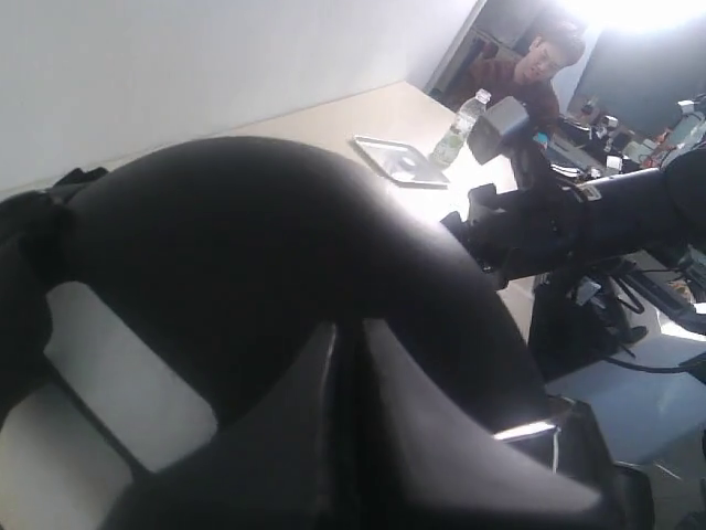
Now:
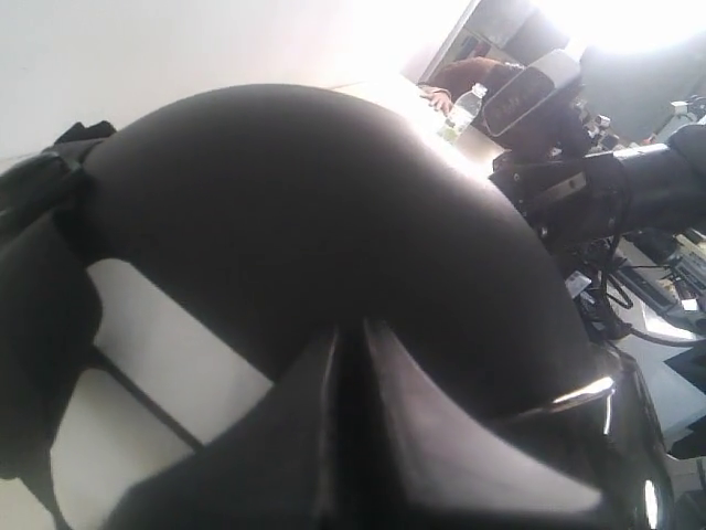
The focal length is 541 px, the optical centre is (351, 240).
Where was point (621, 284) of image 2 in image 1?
[631, 288]
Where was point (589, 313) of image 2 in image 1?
[601, 317]
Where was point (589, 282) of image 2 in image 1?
[599, 287]
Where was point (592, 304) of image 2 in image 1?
[604, 309]
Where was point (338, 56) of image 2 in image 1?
[340, 68]
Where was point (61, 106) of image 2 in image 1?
[61, 134]
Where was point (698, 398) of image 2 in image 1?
out of view
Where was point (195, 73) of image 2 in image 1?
[195, 94]
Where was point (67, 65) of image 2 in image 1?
[66, 95]
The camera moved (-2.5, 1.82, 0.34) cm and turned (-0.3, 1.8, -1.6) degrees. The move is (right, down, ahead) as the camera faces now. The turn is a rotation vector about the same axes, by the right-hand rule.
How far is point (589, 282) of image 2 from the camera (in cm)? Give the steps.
In image 1: (599, 287)
Lens distortion: small
Corrected for the turn = (599, 287) rotated by (0.3, -1.8, 1.6) degrees = (577, 290)
Parallax in x = 577 - 589 = -12 px
Pixels from centre = 577 - 351 = 226 px
Depth = (focal length * move right - pixels from centre * move ahead) / parallax = (541 * (-2.5) - 226 * 0.34) / (-12) = (-1352.5 - 76.84) / (-12) = -1429.34 / (-12) = 119.1 cm
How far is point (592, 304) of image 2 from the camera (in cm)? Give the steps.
In image 1: (604, 309)
Lens distortion: small
Corrected for the turn = (604, 309) rotated by (0.3, -1.8, 1.6) degrees = (581, 312)
Parallax in x = 581 - 592 = -11 px
Pixels from centre = 581 - 351 = 230 px
Depth = (focal length * move right - pixels from centre * move ahead) / parallax = (541 * (-2.5) - 230 * 0.34) / (-11) = (-1352.5 - 78.2) / (-11) = -1430.7 / (-11) = 130.1 cm
